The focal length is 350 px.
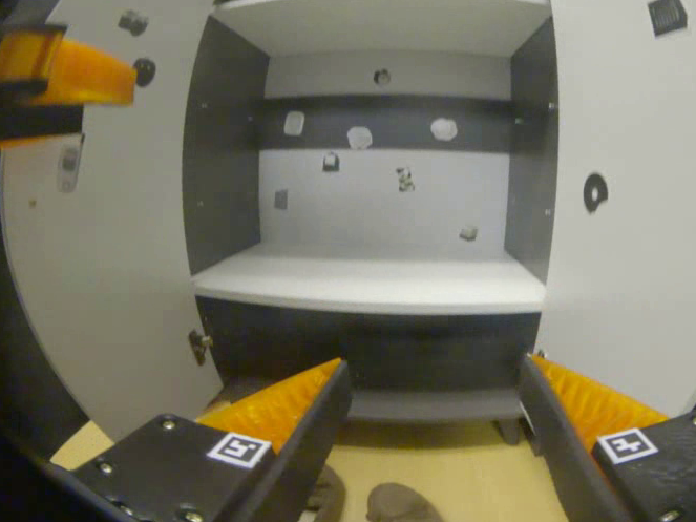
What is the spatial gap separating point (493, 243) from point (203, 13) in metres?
0.683

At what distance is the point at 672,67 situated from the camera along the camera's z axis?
0.329 ft

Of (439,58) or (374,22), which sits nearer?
(374,22)

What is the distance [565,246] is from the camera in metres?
0.306

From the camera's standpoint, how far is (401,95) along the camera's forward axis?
0.556 m

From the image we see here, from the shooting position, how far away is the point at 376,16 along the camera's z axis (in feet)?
1.249

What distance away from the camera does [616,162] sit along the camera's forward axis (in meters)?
0.196

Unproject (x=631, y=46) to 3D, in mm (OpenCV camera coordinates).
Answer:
(204, -184, 134)

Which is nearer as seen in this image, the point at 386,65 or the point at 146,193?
the point at 146,193

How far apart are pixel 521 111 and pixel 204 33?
0.537 metres

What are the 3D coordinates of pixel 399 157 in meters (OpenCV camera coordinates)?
(0.091, -0.220, 0.596)

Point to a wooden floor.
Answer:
[484, 491]

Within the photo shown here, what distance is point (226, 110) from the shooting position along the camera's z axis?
485 millimetres

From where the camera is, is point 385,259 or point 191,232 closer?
point 191,232

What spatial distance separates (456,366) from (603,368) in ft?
1.014

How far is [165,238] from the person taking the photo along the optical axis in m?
0.369

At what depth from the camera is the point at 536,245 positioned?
0.441 metres

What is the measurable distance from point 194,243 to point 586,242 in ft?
1.641

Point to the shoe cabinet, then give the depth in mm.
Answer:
(378, 282), 474 mm
